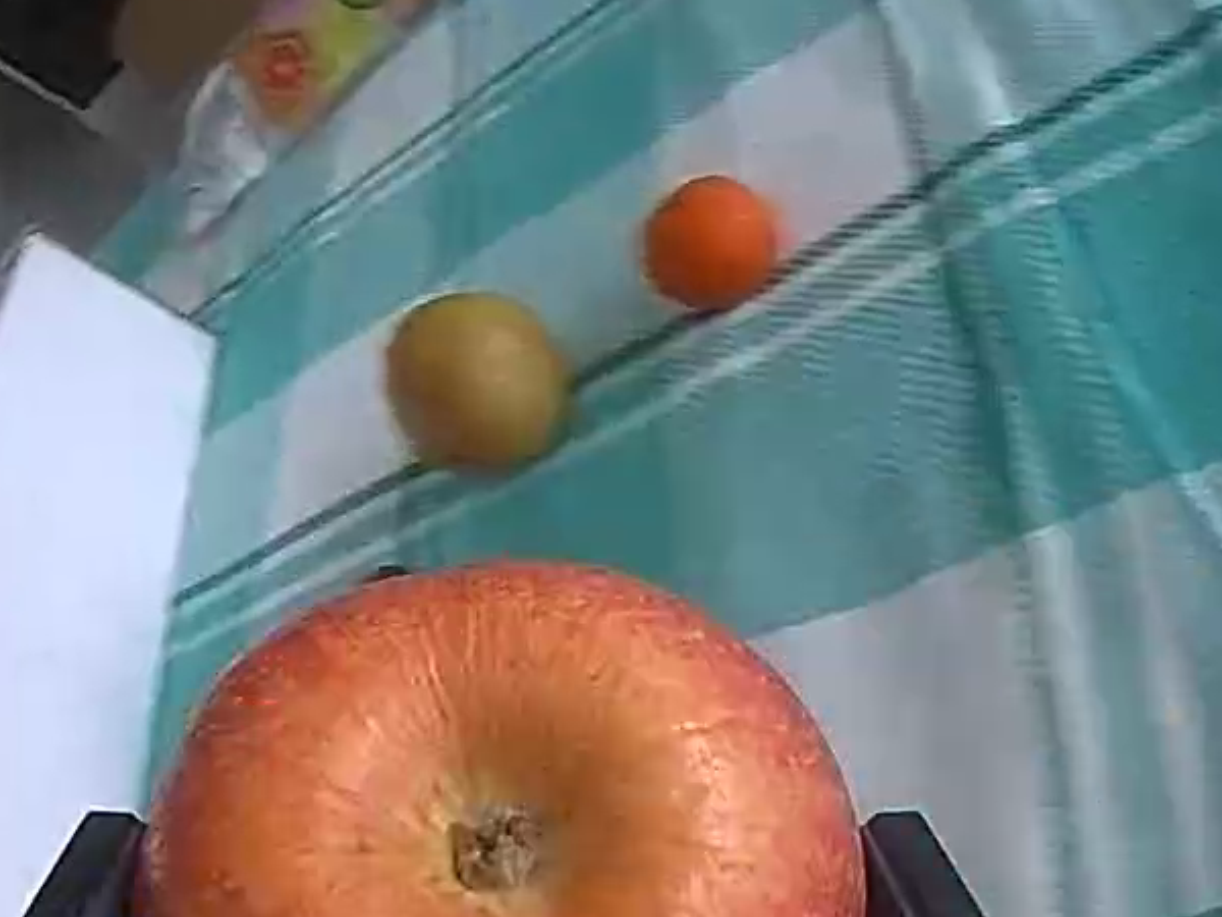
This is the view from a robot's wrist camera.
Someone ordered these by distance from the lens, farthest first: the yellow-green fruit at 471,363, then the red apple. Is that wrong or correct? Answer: correct
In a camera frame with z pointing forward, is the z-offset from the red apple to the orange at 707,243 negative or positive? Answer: positive
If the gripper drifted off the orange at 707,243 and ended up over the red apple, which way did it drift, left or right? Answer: left
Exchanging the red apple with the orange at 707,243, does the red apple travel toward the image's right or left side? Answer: right
